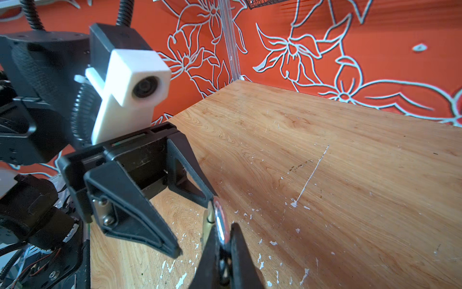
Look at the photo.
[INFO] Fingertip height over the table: 0.198 m.
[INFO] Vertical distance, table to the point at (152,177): 0.176 m.
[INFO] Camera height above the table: 0.293 m.
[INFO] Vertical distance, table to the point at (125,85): 0.270 m.
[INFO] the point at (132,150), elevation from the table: 0.220 m.
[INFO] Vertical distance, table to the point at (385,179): 0.000 m.
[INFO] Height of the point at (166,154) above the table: 0.191 m.
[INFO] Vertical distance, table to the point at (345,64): 0.091 m.
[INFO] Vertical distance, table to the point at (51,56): 0.294 m.
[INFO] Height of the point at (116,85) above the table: 0.271 m.
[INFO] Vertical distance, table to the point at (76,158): 0.233 m.
